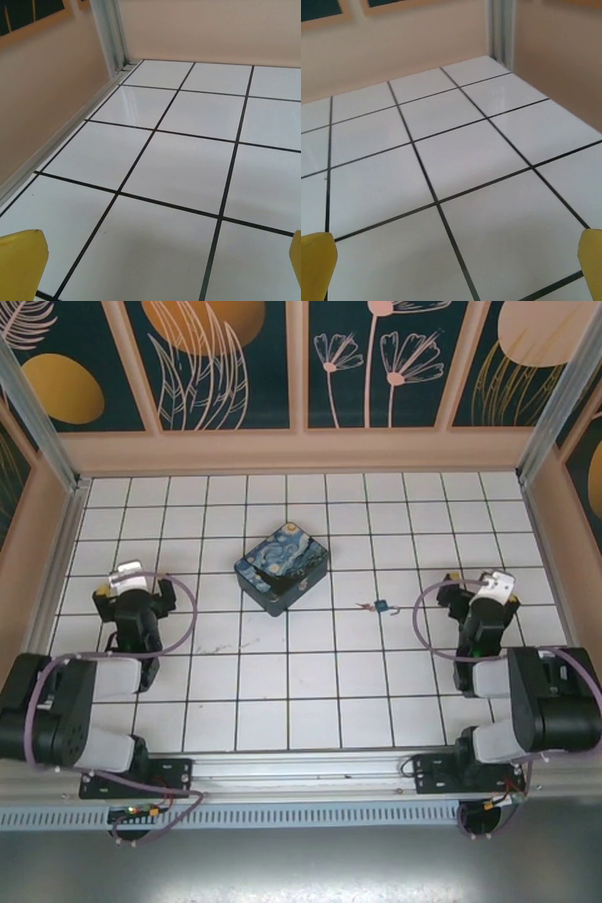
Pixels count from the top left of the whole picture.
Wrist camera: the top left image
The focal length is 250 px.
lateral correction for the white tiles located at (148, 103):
left
